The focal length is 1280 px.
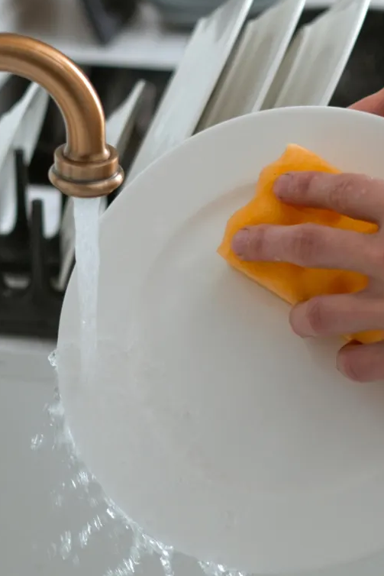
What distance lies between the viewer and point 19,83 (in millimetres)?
1448

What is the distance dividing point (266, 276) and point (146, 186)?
10 cm

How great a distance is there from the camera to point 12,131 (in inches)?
39.0

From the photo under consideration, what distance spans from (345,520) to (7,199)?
0.56 m

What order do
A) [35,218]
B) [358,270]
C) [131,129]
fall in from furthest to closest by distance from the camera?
[131,129]
[35,218]
[358,270]

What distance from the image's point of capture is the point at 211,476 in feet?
2.51

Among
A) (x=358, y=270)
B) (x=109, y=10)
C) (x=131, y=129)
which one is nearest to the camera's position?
(x=358, y=270)

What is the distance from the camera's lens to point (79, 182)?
22.9 inches

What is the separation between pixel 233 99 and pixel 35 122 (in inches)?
8.2

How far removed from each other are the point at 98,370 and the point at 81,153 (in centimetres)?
22

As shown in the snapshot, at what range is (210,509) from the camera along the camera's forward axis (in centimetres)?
75

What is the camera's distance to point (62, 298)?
3.40ft

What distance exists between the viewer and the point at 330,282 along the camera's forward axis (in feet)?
2.44

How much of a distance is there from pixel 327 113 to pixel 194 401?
190 millimetres

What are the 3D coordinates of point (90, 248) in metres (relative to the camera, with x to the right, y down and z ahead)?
(-0.05, -0.02, 0.68)

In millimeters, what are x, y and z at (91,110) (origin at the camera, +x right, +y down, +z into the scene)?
(-45, -81, 583)

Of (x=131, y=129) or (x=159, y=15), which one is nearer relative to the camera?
(x=131, y=129)

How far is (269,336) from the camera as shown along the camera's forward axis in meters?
0.78

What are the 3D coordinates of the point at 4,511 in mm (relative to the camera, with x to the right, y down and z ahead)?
(-149, 177, 1034)

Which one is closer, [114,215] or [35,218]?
[114,215]

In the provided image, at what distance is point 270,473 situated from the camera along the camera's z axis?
76cm

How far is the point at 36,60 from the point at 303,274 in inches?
9.2

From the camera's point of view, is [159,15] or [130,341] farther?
[159,15]
